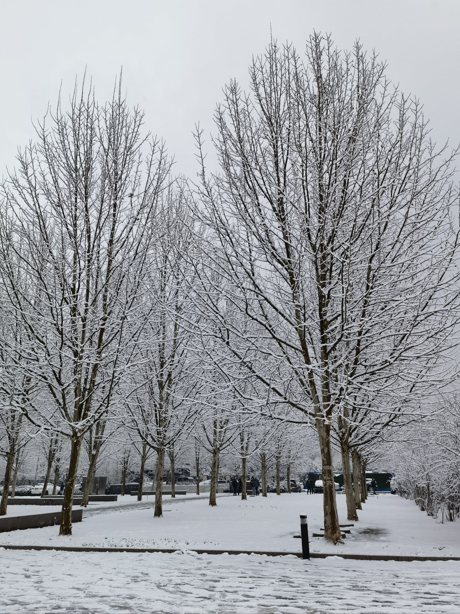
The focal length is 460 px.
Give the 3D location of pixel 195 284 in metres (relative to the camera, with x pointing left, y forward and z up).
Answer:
(0.82, 10.84, 0.52)

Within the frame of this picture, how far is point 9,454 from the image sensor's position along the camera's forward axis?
1644 cm

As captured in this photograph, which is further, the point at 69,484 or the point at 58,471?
the point at 58,471

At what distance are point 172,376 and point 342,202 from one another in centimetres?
1040

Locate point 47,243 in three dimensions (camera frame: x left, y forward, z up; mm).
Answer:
(4517, 11281, 1577)

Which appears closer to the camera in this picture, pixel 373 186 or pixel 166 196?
pixel 373 186

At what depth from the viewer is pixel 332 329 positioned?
387 inches

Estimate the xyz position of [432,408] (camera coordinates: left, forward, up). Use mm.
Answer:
(-5479, 12375, -2747)

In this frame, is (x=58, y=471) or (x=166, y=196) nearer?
(x=166, y=196)

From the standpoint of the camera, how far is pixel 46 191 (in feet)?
39.4

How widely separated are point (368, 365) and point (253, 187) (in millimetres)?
4768

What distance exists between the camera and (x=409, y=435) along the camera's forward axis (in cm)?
1925

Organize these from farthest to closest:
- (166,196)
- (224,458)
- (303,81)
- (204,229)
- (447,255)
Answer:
(224,458), (166,196), (204,229), (303,81), (447,255)

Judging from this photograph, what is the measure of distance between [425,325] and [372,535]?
17.4 ft

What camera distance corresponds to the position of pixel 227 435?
71.2ft

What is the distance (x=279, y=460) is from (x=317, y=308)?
25867 millimetres

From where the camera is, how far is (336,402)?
10609 millimetres

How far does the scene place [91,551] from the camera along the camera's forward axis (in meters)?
8.95

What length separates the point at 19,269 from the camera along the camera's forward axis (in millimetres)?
15188

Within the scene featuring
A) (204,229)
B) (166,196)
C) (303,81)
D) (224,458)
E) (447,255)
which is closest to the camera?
(447,255)

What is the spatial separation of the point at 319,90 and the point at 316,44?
49.0 inches

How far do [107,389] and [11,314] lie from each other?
367 centimetres

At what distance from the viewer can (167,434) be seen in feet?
59.0
